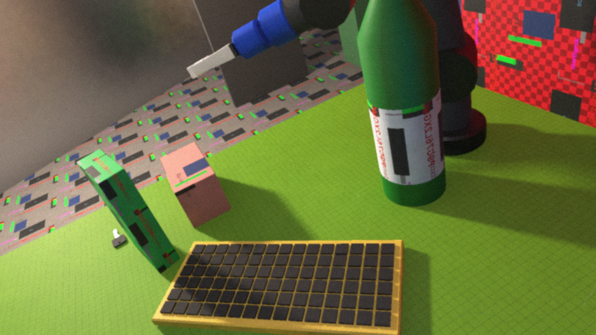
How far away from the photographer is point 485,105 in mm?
718

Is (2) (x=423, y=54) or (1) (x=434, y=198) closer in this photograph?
(2) (x=423, y=54)

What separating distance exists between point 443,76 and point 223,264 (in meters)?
0.391

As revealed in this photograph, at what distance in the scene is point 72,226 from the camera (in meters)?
0.746

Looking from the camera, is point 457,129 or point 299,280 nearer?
point 299,280

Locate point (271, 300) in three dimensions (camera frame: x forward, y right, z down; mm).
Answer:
(483, -32, 155)

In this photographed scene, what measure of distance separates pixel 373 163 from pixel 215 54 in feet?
1.026

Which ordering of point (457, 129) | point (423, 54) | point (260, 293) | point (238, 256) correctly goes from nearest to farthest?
1. point (423, 54)
2. point (260, 293)
3. point (238, 256)
4. point (457, 129)

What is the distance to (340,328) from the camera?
0.435m

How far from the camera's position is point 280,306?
1.565 ft

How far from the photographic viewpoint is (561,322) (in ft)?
1.299

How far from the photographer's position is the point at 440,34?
1.781ft

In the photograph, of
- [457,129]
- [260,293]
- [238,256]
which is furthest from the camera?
[457,129]

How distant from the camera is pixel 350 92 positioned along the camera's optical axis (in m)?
0.887

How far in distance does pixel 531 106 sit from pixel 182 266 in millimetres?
605

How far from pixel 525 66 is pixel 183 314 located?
0.628 m

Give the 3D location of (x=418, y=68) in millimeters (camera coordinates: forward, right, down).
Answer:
(452, 132, -108)

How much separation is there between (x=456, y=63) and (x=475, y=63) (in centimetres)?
3.1

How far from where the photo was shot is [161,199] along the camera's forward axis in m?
0.743

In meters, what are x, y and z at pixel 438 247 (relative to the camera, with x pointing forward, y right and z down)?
(0.503, 0.171, 0.098)

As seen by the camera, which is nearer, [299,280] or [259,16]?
[299,280]

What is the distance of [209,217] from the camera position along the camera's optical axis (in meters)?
0.656

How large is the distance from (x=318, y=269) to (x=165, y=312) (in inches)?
7.77
